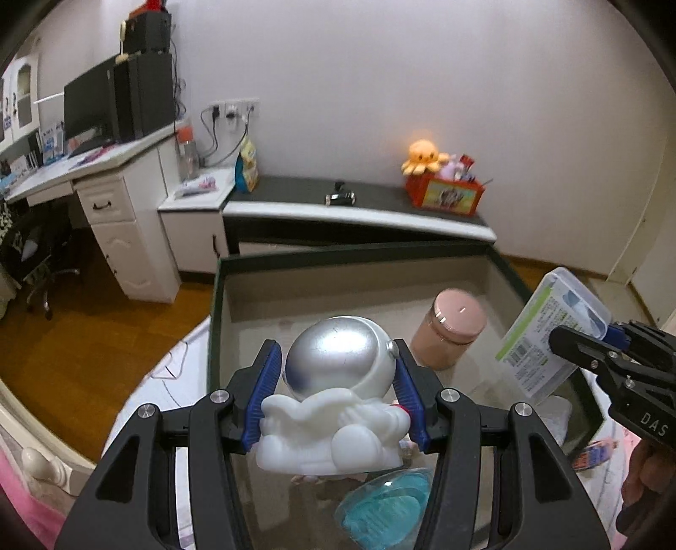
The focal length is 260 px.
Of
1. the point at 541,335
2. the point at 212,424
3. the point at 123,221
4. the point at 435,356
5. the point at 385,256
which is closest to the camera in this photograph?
the point at 212,424

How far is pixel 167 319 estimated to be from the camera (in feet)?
3.334

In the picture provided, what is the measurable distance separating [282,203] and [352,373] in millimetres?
995

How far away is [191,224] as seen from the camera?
94.6 centimetres

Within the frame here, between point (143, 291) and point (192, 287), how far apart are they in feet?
0.868

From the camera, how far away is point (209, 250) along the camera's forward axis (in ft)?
3.447

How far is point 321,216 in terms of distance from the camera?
955 mm

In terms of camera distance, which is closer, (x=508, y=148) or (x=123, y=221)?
(x=123, y=221)

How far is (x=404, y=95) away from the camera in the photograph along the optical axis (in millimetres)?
925

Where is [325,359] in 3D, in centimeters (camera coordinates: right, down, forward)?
(-0.2, 2.9, 9.0)

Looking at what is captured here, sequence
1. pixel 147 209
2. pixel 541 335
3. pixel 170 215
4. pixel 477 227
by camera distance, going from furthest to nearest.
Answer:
1. pixel 477 227
2. pixel 170 215
3. pixel 147 209
4. pixel 541 335

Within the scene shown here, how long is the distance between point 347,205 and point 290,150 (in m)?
0.418

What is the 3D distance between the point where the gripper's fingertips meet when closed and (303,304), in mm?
107

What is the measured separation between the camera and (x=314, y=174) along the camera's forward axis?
1.209 m

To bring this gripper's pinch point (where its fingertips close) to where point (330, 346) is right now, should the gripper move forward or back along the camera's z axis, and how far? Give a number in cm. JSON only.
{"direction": "back", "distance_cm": 3.8}

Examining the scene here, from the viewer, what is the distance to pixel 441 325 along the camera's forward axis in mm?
173

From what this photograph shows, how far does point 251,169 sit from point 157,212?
0.454 meters

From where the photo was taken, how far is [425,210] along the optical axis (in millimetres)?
1081

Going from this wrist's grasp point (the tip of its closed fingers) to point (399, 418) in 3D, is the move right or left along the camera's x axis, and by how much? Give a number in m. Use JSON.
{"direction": "right", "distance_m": 0.022}

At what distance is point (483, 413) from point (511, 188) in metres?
1.621

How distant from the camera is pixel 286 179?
46.18 inches

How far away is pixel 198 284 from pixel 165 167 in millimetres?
598

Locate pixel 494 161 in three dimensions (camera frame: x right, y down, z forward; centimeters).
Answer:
(88.2, -63.3, 110.5)

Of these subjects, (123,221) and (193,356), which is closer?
(193,356)

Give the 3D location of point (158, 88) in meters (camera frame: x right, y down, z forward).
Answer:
(-0.731, -0.798, 0.683)

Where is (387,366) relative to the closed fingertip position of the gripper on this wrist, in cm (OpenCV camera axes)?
(2.1, -0.2, -3.9)
